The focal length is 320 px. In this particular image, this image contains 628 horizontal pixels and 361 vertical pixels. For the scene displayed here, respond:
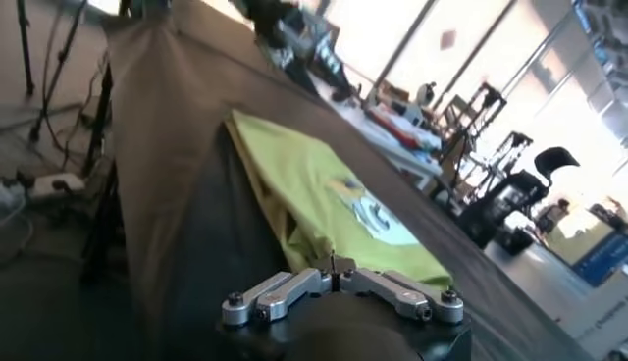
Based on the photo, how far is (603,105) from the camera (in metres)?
5.259

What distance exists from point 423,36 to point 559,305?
12.140 ft

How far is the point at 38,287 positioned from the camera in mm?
816

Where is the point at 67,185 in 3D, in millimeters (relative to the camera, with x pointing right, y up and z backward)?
(-845, -2, -1089)

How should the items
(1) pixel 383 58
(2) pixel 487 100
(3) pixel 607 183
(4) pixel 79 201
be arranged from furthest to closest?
1. (3) pixel 607 183
2. (1) pixel 383 58
3. (2) pixel 487 100
4. (4) pixel 79 201

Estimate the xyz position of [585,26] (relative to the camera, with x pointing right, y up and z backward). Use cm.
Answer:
(431.7, 252.8, -512.6)

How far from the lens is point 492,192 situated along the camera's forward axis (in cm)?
179.1

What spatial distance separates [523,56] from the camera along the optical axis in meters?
5.236

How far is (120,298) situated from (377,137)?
92.5 cm

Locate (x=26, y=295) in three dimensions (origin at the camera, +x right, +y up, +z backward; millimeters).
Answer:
(-712, -272, -788)

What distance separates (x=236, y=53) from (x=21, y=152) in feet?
3.001

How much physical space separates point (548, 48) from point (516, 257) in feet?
11.134

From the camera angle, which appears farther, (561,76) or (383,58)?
(561,76)

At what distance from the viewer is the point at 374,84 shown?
443.7 cm

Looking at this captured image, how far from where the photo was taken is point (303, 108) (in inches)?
31.73

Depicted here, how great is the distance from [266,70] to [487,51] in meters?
5.131

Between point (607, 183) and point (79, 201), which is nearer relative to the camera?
point (79, 201)

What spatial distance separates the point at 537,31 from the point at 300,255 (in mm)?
6413

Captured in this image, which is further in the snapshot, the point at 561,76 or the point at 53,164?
the point at 561,76

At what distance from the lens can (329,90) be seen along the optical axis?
1.400 meters

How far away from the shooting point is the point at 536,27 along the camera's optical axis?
5000mm

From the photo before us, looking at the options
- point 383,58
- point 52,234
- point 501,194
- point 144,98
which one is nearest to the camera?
point 144,98

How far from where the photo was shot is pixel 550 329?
47.0 cm
